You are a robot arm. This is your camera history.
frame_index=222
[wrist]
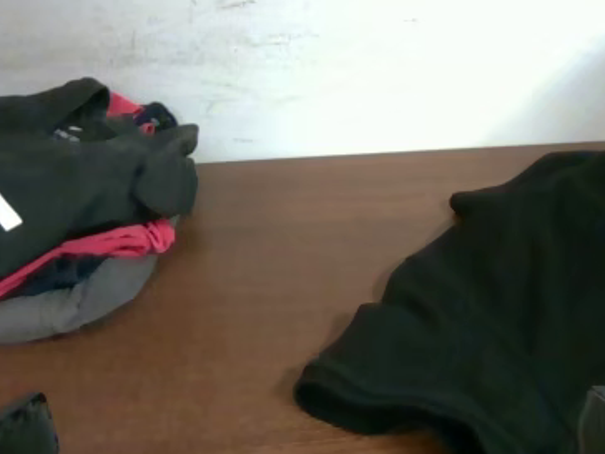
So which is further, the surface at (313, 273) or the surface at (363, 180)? I'd go with the surface at (363, 180).
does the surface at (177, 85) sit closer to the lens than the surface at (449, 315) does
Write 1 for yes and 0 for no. 0
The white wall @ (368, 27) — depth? Depth: 0.560 metres.
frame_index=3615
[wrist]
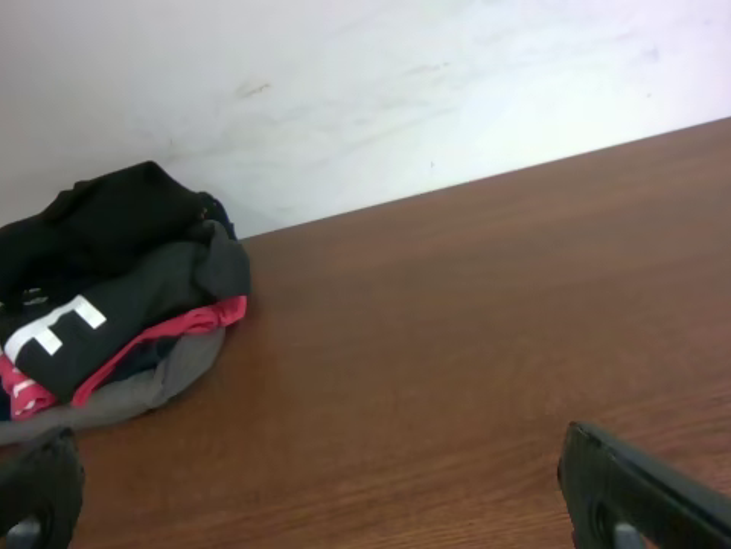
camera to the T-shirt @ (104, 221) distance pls It's 0.373 metres away.
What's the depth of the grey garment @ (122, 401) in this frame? Approximately 0.351 metres.
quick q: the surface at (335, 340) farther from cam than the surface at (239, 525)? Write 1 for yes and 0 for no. 1
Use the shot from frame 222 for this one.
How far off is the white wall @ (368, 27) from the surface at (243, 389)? Roughly 0.399 metres.
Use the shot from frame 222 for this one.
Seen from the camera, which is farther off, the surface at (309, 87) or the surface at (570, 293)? The surface at (309, 87) is farther.
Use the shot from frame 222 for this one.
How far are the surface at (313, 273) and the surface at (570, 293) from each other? Estimated: 0.190 metres.
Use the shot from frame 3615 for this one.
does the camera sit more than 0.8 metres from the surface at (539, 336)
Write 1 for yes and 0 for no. 0
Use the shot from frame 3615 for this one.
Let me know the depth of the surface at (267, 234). Approximately 0.621 metres.
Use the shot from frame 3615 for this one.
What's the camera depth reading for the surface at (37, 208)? 0.568 metres or so.
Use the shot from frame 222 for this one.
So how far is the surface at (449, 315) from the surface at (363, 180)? The distance is about 0.237 metres.
